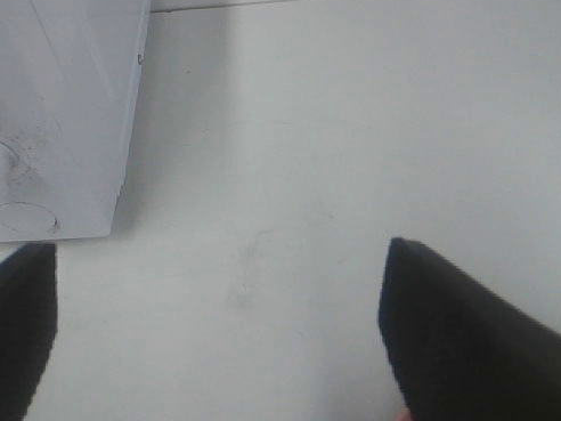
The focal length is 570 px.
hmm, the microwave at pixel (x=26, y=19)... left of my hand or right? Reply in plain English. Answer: Relative to the gripper, the microwave at pixel (x=26, y=19) is on the left.
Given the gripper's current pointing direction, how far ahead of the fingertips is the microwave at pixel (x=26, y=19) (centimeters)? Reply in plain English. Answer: Measured along the approach axis, the fingertips are short of the microwave at pixel (x=26, y=19) by 15.6 cm.
